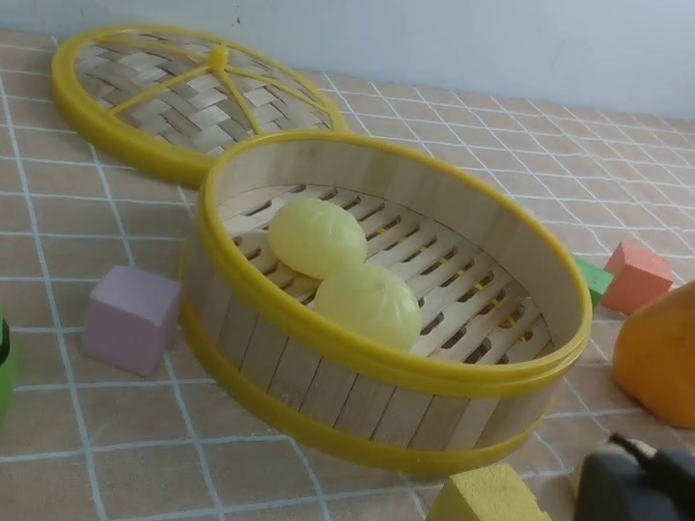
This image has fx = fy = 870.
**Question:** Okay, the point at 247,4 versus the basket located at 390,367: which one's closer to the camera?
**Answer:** the basket located at 390,367

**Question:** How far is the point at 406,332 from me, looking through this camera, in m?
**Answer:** 0.420 m

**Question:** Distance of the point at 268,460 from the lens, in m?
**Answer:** 0.392 m

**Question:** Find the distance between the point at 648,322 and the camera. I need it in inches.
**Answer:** 20.1 in

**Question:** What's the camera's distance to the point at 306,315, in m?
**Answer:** 0.381 m

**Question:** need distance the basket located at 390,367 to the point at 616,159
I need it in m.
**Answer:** 0.549 m

